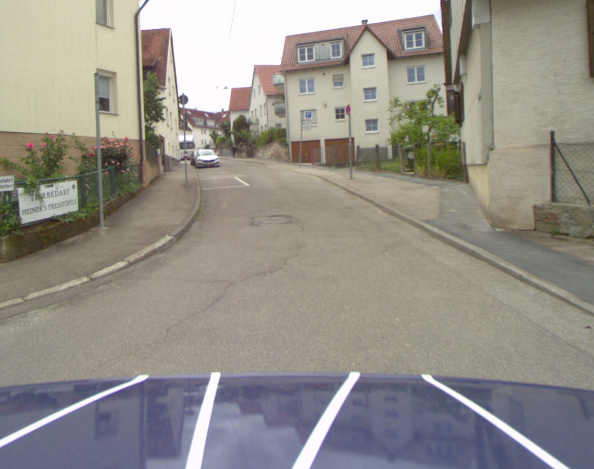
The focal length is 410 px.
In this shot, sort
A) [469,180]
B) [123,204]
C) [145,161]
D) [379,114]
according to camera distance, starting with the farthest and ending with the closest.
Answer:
1. [379,114]
2. [145,161]
3. [469,180]
4. [123,204]

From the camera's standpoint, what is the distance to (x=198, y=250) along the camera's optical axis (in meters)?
7.25

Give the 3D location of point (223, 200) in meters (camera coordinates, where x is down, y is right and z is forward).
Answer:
(-1.07, -2.45, 13.05)

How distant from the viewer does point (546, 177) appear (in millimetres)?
6749

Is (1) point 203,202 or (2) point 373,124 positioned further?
(2) point 373,124

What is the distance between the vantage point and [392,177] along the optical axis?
670 inches

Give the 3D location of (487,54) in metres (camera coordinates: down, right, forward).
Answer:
(-2.86, 2.90, 6.81)

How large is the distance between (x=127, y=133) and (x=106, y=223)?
5730mm

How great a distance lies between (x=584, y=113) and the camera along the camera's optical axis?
6640 millimetres

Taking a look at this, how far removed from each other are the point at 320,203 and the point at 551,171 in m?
5.91

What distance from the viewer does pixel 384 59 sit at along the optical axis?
33017 mm

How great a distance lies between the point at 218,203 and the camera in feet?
40.9

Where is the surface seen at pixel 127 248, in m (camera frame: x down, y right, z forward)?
(0.28, -3.05, 7.04)

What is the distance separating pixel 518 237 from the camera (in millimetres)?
7093

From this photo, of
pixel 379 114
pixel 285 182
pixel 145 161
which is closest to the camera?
pixel 145 161

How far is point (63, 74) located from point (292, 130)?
26.1m

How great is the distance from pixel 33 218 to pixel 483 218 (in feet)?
26.4

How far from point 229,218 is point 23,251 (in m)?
4.98

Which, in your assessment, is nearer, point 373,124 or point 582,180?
point 582,180

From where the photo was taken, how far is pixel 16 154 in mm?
9774

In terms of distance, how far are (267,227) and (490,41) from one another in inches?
200

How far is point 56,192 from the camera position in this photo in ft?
22.4
